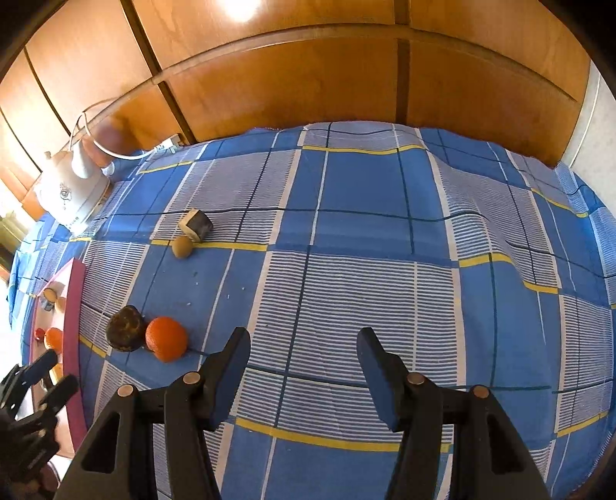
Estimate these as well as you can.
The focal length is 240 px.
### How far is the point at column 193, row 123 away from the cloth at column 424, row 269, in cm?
44.7 cm

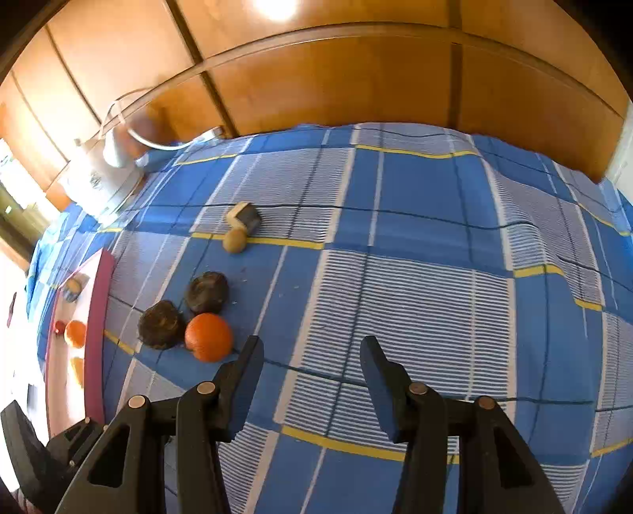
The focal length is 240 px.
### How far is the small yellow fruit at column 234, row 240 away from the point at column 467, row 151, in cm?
29.5 cm

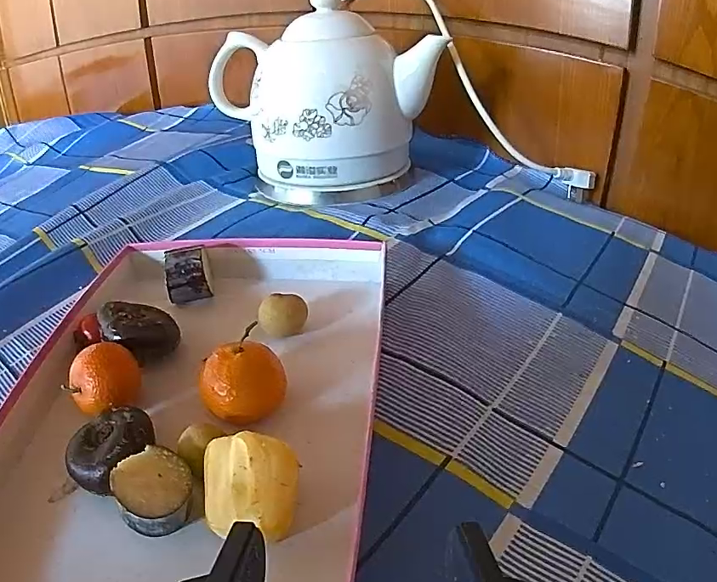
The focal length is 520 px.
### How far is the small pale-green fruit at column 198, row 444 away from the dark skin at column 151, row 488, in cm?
3.1 cm

